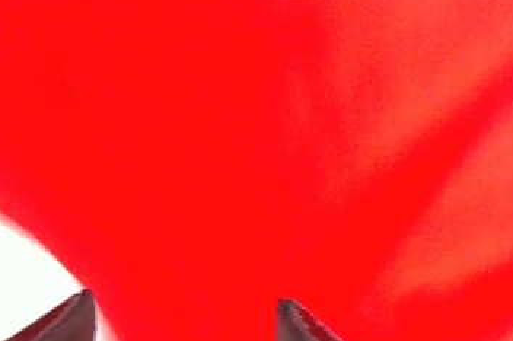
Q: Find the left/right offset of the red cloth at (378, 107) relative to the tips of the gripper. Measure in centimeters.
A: Right 7.6 cm
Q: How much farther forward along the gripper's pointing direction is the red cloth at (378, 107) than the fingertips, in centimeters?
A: 11.5 cm
